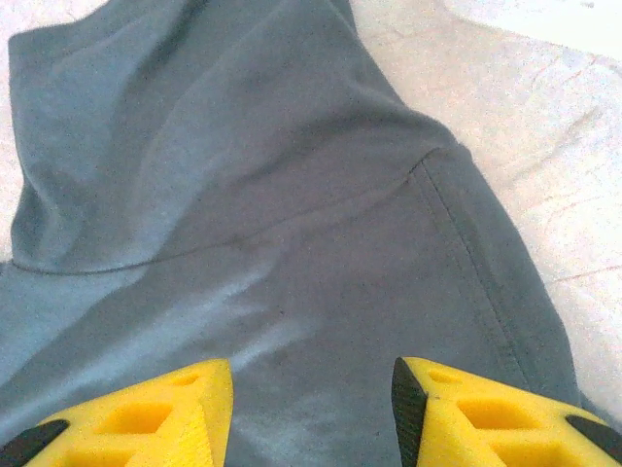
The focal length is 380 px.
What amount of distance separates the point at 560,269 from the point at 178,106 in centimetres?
19.6

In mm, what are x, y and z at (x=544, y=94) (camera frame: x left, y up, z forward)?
(-107, 63, 170)

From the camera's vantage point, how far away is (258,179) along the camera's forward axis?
18.4cm

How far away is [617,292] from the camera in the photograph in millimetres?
164

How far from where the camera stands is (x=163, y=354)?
7.47 inches

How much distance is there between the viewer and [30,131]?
0.20 m

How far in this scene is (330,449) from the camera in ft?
0.58

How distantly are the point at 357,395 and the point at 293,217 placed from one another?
8.8 cm

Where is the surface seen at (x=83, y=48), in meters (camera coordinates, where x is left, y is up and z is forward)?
(0.119, 0.099, 0.201)

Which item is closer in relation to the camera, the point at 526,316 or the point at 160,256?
the point at 526,316

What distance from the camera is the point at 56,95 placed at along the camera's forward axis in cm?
20.0

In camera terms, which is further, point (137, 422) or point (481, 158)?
point (481, 158)

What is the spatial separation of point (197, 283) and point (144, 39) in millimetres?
128

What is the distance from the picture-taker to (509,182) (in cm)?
17.2

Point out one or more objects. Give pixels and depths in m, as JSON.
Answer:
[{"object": "grey cloth", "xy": [292, 195], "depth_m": 0.183}]

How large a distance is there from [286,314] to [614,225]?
0.496 feet

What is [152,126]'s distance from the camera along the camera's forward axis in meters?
0.20

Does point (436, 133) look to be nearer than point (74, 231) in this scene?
Yes
